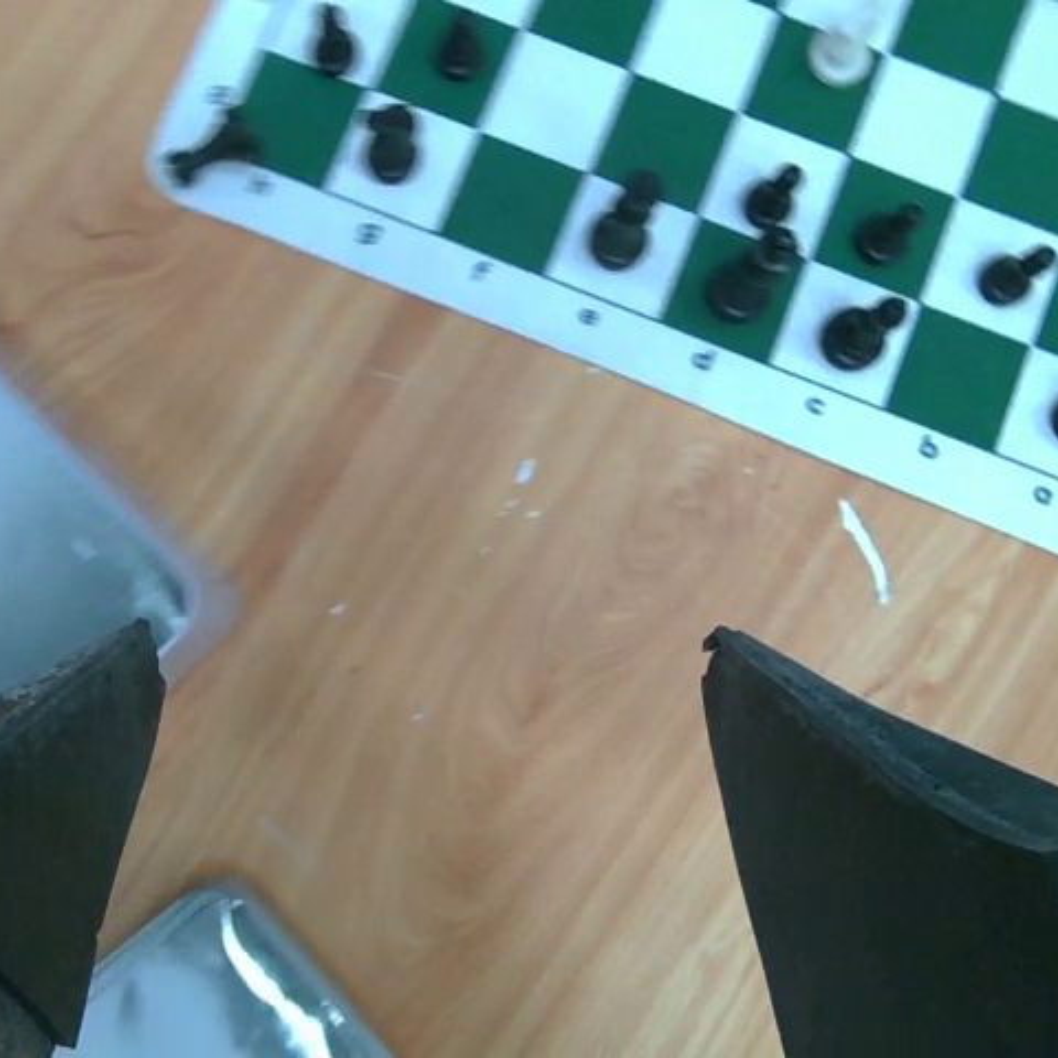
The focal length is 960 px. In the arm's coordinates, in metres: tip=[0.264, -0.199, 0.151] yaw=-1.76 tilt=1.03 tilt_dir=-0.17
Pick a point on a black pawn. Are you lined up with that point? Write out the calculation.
Black pawn: at (1010, 274)
Going straight down, the gripper lands at: (450, 658)
Gap right in the image ≈ 0.171 m
Gap up in the image ≈ 0.117 m
Image right, in the arm's axes = (cos(yaw), sin(yaw)) = (cos(-1.76), sin(-1.76)) = (-0.188, -0.982)
Image up, in the arm's axes = (-sin(yaw), cos(yaw)) = (0.982, -0.188)
Move = gap right × image right + gap up × image up = 0.171 × (-0.188, -0.982) + 0.117 × (0.982, -0.188) = (0.083, -0.190) m
Target = tip + move = (0.264, -0.199) + (0.083, -0.190) = (0.347, -0.389) m
Length of the move = √(0.083² + (-0.190)²) = 0.207 m
Lined up (within 0.02 m)? 0.207 ≥ 0.02, so no
